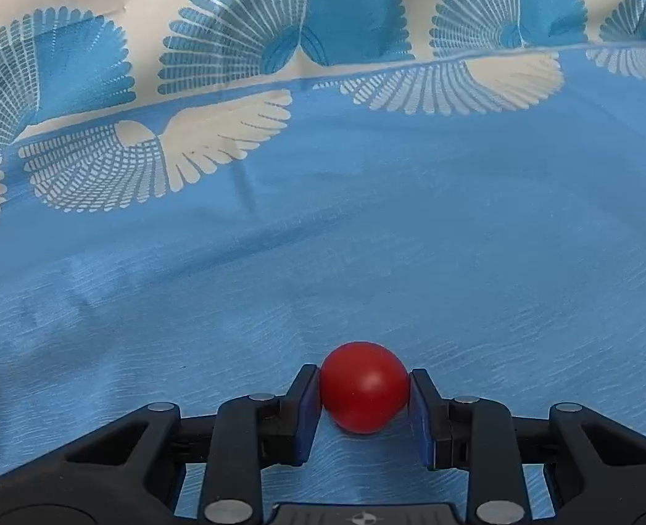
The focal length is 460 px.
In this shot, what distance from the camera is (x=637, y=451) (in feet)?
0.21

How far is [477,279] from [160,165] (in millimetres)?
264

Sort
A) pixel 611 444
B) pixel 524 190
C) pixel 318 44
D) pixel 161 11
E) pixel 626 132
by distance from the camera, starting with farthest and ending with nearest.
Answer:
pixel 318 44, pixel 161 11, pixel 626 132, pixel 524 190, pixel 611 444

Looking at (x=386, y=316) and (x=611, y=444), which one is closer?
(x=611, y=444)

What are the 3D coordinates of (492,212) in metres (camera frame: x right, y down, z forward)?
(0.089, -0.027, 0.231)

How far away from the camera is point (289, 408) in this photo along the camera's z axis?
0.10m

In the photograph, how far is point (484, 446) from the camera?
7.4 centimetres

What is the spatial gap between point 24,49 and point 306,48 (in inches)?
11.43

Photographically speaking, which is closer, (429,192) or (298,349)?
(298,349)

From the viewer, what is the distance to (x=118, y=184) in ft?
1.11

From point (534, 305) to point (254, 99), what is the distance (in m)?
0.32

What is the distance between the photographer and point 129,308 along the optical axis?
0.22 meters

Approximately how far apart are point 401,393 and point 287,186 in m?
0.19

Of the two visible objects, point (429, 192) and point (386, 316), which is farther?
point (429, 192)

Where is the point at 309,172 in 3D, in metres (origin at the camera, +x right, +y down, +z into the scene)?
(-0.009, -0.058, 0.296)

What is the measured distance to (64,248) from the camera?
27.9 centimetres

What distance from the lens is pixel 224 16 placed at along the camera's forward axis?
362 millimetres

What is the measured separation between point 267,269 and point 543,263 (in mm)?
133

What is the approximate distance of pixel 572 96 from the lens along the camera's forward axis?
35.3 cm

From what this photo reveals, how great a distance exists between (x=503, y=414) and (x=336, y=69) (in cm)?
41.0

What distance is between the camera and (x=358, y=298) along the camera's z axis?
19.9 centimetres

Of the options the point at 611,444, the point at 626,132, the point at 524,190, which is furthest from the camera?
the point at 626,132

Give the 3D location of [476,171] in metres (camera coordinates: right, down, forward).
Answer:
(0.092, -0.056, 0.267)
